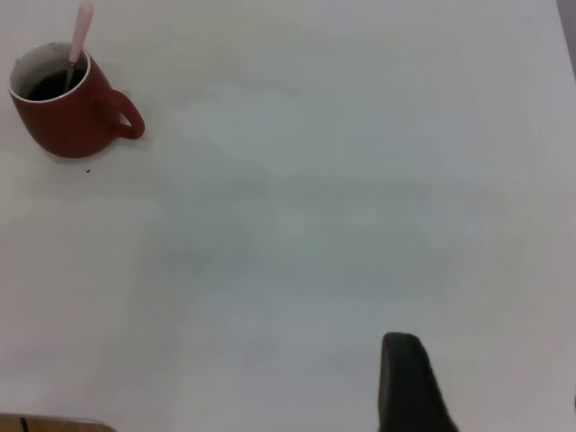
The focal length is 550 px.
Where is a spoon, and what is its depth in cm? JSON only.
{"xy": [88, 13], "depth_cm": 67.7}
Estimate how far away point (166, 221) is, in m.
0.541
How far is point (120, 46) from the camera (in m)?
0.659
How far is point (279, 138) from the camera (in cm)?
59.1
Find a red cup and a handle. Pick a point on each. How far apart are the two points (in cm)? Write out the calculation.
Red cup: at (76, 123), depth ≈ 53.7 cm
Handle: at (106, 96), depth ≈ 53.1 cm
Gap in the image plane ≈ 4.0 cm
Depth gap = 53.7 - 53.1 = 0.6 cm
Total distance = sqrt(gap in the image plane^2 + depth gap^2) = sqrt(4.0^2 + 0.6^2) = 4.0 cm
